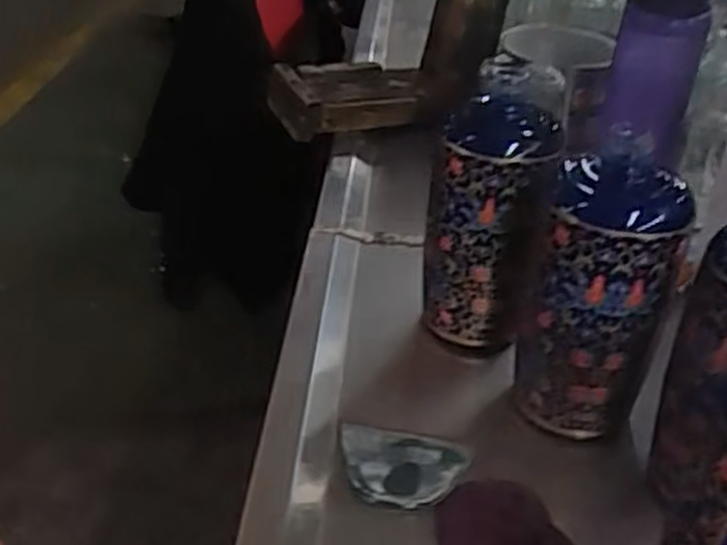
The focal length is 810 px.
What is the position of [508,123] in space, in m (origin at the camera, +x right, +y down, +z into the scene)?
(0.089, -0.092, 0.498)

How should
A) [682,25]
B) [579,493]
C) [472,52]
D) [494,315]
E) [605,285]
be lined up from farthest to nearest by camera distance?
[472,52] > [682,25] > [494,315] > [579,493] > [605,285]

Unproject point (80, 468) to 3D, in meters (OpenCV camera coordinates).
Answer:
(-0.455, 0.315, 1.284)

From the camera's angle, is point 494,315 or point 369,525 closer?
point 369,525

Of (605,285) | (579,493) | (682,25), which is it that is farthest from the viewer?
(682,25)

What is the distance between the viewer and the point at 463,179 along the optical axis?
50.4 cm

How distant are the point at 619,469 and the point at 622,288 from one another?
0.129 m

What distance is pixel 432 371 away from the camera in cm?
59.3

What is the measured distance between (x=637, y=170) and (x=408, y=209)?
0.441m

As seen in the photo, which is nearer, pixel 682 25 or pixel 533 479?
pixel 533 479

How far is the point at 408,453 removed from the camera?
1.573ft

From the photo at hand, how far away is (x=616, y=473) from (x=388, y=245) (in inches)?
10.99

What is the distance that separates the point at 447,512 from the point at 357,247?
29.3cm

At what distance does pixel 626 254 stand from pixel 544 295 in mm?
54

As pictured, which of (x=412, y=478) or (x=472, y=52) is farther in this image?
(x=472, y=52)

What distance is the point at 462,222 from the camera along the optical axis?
20.45 inches

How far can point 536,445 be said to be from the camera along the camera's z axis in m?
0.503

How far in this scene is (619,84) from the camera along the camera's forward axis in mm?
781

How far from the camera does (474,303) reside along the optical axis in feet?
1.798

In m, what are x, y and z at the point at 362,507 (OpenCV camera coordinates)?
(-0.001, 0.132, 0.454)

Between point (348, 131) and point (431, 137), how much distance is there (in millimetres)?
87

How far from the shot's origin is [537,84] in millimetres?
763

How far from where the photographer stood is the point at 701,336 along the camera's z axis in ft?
1.344
